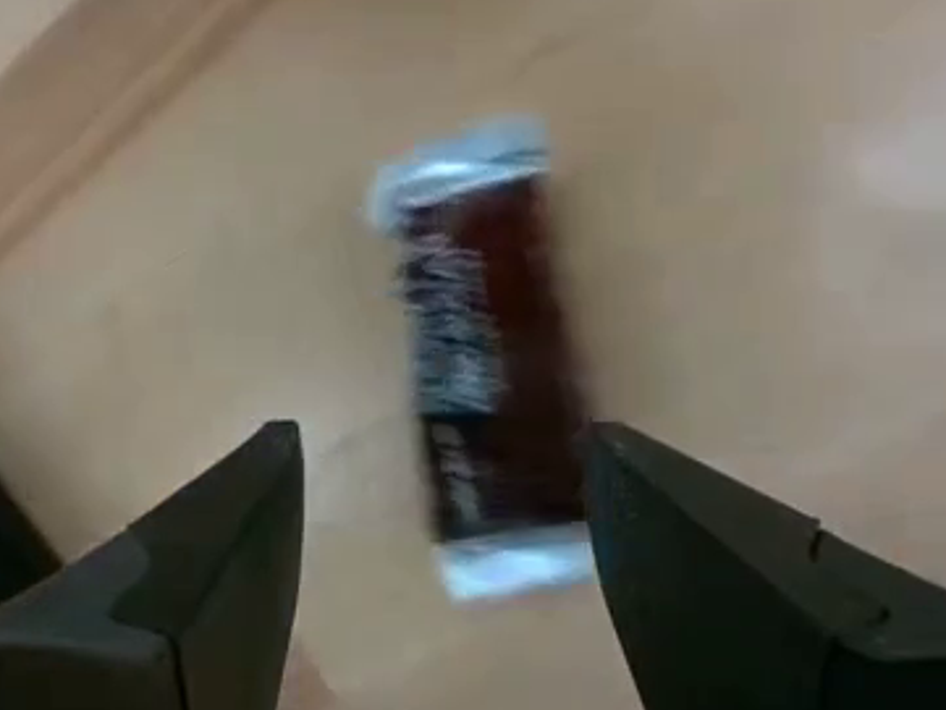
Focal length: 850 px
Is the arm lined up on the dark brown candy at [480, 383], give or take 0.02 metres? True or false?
True.
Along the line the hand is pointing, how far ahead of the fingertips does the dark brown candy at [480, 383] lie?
2.0 centimetres.
